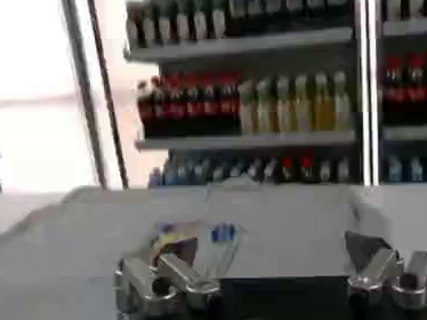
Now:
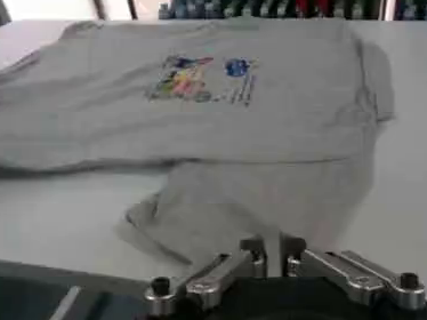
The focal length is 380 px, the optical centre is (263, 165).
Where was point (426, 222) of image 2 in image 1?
out of view
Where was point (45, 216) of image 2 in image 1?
out of view
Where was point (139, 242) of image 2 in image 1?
out of view
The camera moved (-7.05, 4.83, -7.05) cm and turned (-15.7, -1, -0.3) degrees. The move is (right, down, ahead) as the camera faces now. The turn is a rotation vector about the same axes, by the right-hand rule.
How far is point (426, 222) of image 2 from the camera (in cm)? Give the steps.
In image 1: out of view, so can't triangulate
Estimated depth ≈ 31.8 cm
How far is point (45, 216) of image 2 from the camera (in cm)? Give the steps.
In image 1: out of view, so can't triangulate
Estimated depth ≈ 35.0 cm
